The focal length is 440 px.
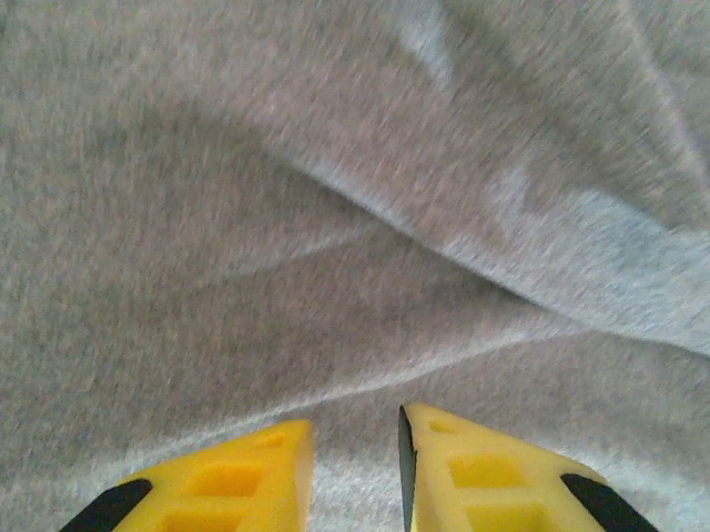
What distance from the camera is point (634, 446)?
16.2 centimetres

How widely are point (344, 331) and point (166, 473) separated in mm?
66

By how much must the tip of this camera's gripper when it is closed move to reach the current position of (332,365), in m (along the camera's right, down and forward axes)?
(-0.006, -0.007, 0.031)

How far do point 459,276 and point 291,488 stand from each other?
0.290 feet

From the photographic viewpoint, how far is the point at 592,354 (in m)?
0.160

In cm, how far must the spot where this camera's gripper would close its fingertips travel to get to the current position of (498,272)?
5.9

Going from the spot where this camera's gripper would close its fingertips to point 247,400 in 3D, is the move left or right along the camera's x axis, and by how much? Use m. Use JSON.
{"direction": "left", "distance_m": 0.030}

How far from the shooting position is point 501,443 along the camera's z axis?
0.072m

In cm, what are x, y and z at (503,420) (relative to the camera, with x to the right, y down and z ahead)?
(5.2, 5.2, 14.8)

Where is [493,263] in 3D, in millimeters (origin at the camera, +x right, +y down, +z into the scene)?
(40, -1, 120)

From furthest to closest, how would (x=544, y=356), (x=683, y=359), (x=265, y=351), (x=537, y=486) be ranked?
(x=683, y=359)
(x=544, y=356)
(x=265, y=351)
(x=537, y=486)

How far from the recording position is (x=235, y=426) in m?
0.124

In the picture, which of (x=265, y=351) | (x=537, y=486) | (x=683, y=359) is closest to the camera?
(x=537, y=486)

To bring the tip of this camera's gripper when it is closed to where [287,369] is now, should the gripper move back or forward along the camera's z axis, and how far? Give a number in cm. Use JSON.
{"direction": "forward", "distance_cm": 2.9}

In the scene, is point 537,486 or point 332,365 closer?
point 537,486

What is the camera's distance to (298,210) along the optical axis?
4.87 inches

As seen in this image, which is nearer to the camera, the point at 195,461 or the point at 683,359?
the point at 195,461

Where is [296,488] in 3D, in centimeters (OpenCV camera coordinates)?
(-0.9, 3.8, 7.4)

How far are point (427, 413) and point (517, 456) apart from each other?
21 mm

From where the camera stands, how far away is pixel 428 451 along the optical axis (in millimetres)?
71

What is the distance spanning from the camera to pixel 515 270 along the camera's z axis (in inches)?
4.79

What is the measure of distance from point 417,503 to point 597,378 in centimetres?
12.2

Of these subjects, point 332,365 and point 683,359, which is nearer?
point 332,365

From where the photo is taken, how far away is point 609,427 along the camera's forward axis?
162 mm

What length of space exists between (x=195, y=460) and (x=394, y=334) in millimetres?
71

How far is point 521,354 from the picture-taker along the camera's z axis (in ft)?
0.499

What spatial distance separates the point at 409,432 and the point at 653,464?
0.141m
